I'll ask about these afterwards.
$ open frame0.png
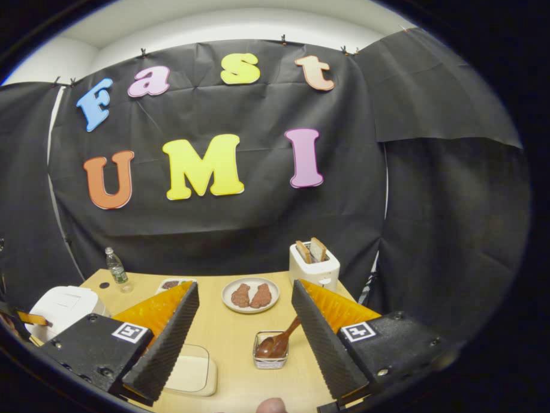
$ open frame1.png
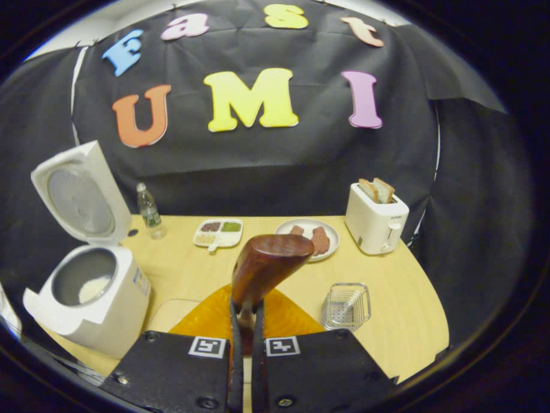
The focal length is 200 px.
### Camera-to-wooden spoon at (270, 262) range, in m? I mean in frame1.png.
0.074

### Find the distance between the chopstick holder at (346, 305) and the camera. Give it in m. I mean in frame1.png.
0.346

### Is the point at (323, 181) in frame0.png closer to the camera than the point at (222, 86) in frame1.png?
No

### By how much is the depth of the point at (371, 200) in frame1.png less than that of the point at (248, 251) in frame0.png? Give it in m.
0.395

